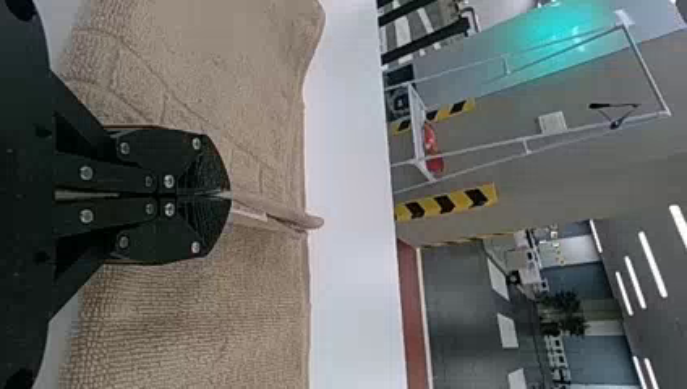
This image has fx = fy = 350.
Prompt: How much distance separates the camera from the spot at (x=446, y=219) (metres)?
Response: 2.294 metres

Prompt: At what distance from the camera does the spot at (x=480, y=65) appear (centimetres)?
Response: 230.9 centimetres

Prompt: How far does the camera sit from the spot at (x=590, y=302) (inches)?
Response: 428.2 inches

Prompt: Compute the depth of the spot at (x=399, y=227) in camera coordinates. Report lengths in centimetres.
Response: 242.1 centimetres

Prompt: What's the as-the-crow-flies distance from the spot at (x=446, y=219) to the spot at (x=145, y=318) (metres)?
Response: 2.248 metres

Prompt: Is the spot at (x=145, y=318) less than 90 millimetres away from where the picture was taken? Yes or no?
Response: no

